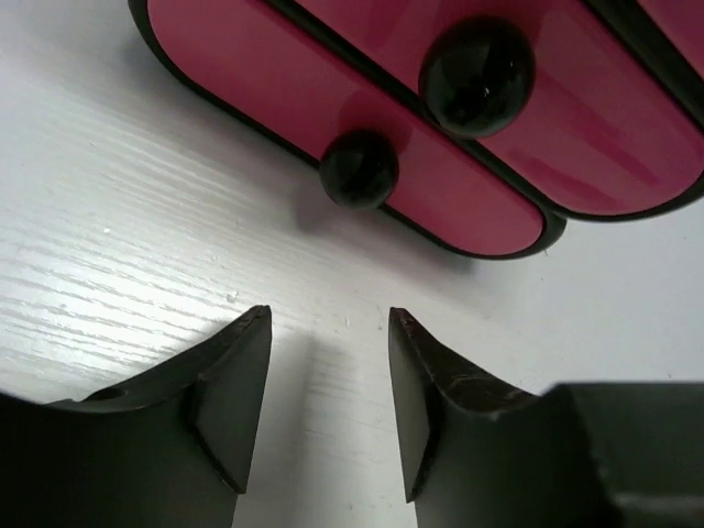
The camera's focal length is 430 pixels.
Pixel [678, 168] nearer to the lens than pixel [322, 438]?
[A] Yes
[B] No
[A]
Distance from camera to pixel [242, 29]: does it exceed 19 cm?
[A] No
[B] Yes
[A]
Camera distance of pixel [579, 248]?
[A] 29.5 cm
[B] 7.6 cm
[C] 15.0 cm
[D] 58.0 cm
[A]
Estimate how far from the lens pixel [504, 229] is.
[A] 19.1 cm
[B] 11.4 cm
[A]
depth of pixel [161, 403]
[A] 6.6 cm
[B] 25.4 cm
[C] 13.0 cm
[A]
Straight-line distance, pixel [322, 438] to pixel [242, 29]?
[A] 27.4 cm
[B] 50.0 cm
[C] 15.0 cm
[C]
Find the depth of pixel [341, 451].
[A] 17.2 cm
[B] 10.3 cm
[A]
